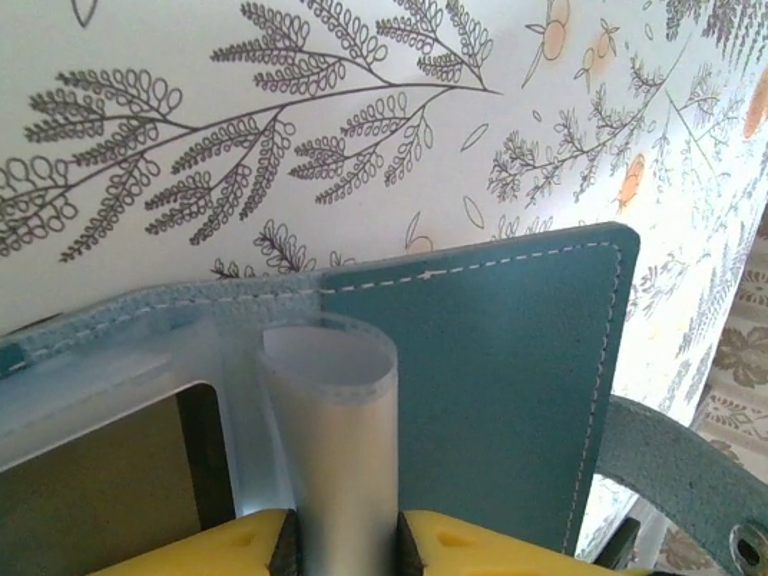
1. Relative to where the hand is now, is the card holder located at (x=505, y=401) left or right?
right
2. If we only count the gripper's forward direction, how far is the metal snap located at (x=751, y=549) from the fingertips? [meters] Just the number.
0.007
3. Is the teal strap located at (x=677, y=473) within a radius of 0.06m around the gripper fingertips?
no
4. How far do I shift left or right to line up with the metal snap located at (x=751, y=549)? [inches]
3.0 right
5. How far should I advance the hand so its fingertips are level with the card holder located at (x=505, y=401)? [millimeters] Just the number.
24
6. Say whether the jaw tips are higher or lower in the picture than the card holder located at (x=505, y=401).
lower
